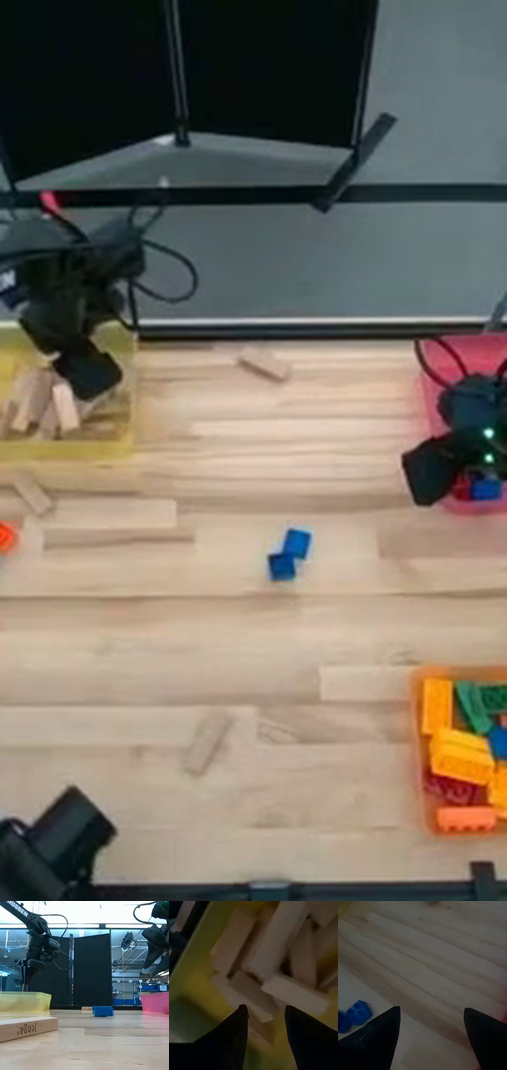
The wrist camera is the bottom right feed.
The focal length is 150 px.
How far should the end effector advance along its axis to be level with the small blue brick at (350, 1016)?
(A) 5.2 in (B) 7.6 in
A

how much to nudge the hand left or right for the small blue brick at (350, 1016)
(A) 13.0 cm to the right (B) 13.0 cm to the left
B

